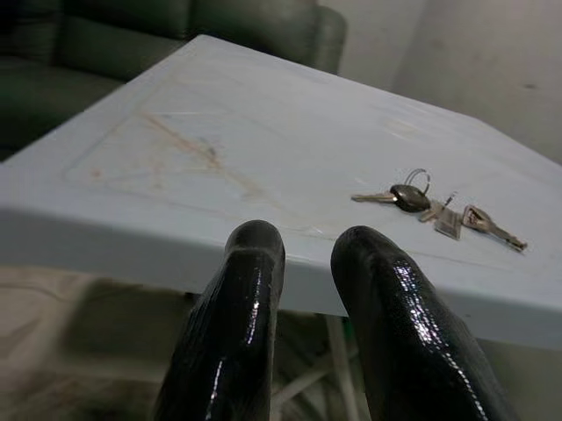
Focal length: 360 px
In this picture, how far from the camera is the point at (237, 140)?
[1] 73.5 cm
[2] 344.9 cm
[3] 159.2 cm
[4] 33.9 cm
4
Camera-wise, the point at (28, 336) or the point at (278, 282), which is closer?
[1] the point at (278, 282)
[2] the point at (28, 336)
1
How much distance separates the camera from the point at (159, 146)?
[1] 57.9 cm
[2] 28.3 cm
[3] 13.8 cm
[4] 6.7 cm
2
